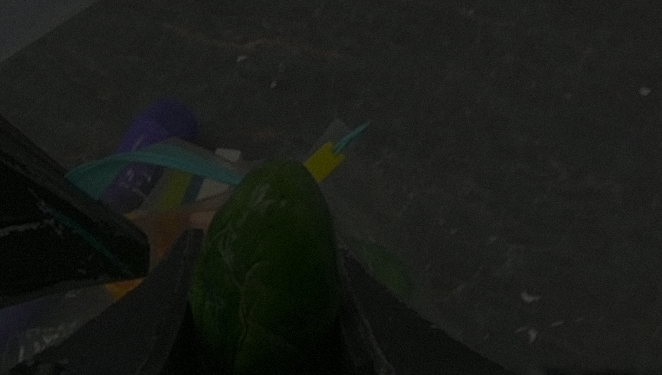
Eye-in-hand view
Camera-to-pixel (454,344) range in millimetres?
86 mm
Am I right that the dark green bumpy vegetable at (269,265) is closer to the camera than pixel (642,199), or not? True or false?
true
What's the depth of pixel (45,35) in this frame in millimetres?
636 mm
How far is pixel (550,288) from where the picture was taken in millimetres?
434 mm
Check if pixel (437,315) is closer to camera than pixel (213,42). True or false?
true
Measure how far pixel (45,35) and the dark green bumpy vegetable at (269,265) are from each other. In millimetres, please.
632 mm
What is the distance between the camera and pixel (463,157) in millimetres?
502 mm
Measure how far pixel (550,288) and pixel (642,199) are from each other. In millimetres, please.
95 mm
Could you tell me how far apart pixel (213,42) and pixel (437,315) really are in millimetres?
326 mm
